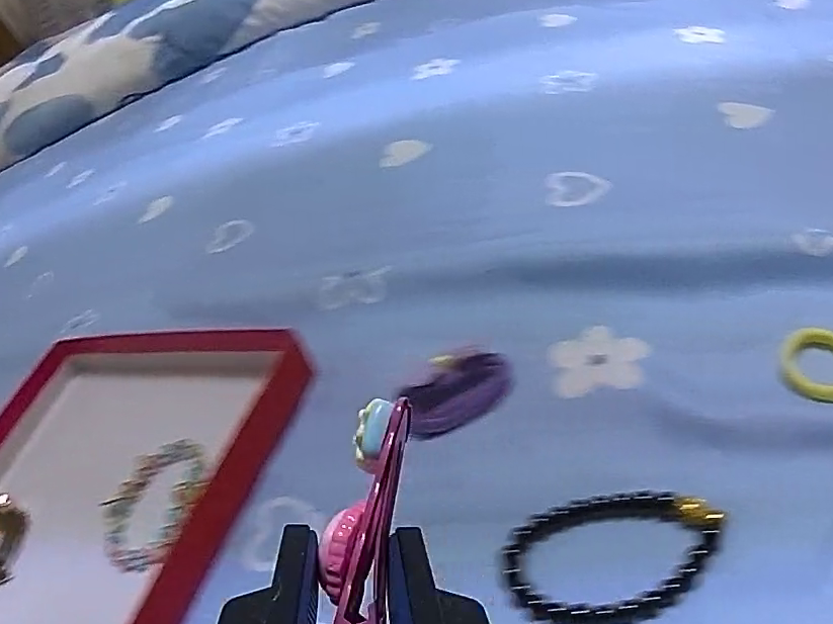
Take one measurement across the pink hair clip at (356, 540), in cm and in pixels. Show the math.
Actual size ~ 1.3 cm
Opposite edges: (326, 538), (388, 544)
Apparent size = sqrt((388 - 326)**2 + (544 - 538)**2) = 62 px
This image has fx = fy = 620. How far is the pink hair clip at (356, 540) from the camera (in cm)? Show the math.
Distance = focal length * actual size / apparent size = 620 * 1.3 / 62 = 13.0 cm
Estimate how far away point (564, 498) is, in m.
0.214
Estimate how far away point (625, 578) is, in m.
0.182
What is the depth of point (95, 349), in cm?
39.5
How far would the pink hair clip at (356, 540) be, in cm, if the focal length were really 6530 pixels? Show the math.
Distance = focal length * actual size / apparent size = 6530 * 1.3 / 62 = 136.9 cm
